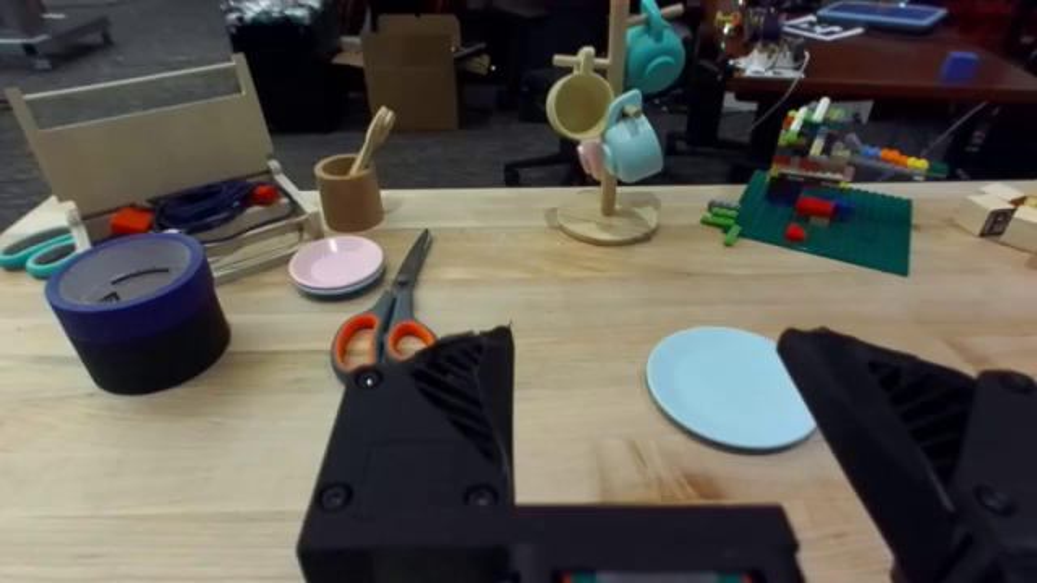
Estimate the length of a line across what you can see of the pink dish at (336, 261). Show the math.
Physical span ≈ 7.9 cm
Edges: (288, 265), (382, 259)
Span in pixels = √((382 − 288)² + (265 − 259)²) = 94 px
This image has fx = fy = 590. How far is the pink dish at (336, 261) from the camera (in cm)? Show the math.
Depth = focal length × physical span / span in pixels = 590 × 7.9 / 94 = 49.6 cm
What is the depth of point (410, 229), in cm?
58.8
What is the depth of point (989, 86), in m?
1.296
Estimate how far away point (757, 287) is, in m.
0.505
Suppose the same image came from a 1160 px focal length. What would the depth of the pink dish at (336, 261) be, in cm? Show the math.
Depth = focal length × physical span / span in pixels = 1160 × 7.9 / 94 = 97.5 cm
